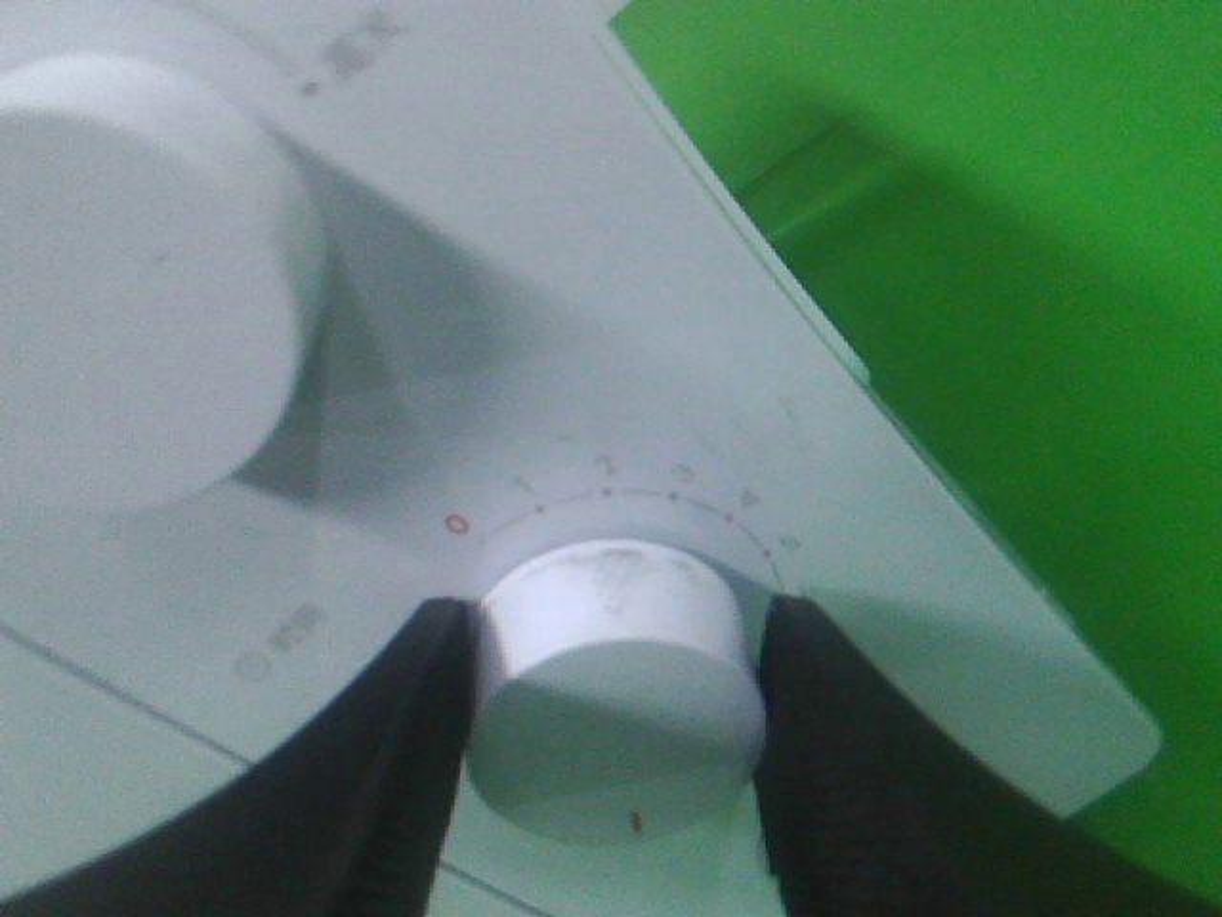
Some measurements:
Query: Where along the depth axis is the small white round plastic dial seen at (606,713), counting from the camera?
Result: 10.6cm
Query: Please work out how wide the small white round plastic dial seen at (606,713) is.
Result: 3.1cm
